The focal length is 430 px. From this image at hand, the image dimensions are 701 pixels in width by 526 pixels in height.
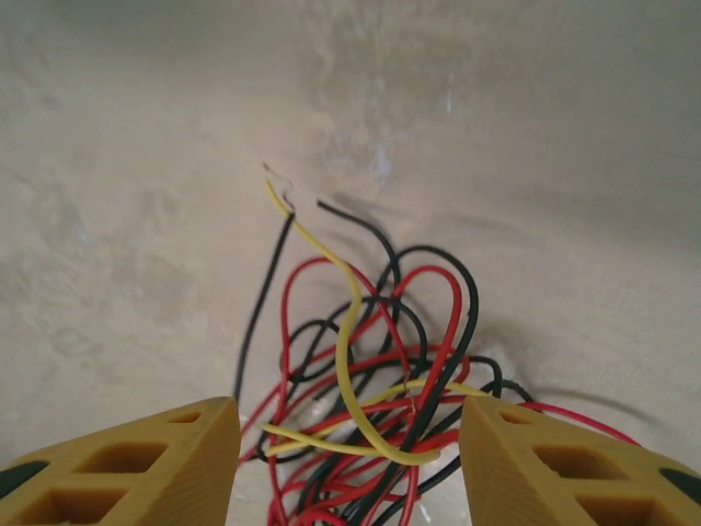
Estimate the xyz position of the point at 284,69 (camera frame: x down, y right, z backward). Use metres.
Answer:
(-0.107, -0.036, -0.240)

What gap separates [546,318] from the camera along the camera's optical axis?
0.192 metres

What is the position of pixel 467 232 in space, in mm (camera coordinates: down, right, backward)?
(-13, 56, -204)

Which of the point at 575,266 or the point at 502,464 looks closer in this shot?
the point at 502,464

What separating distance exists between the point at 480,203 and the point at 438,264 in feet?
0.114

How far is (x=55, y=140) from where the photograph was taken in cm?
31.3

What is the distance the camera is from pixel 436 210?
21.0cm

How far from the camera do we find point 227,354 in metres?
0.257

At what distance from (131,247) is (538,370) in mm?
253

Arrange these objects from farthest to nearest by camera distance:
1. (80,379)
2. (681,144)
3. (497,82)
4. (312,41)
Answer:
(80,379)
(312,41)
(497,82)
(681,144)

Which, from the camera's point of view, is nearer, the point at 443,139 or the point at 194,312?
the point at 443,139

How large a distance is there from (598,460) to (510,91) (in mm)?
172

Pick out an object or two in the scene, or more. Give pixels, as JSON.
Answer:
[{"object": "cables", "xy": [372, 373]}]

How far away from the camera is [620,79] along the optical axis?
18.0 cm

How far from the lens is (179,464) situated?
0.213 feet

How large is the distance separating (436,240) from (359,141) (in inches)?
2.57

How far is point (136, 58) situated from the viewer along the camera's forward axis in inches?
11.10

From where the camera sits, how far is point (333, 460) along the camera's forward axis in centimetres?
19.5
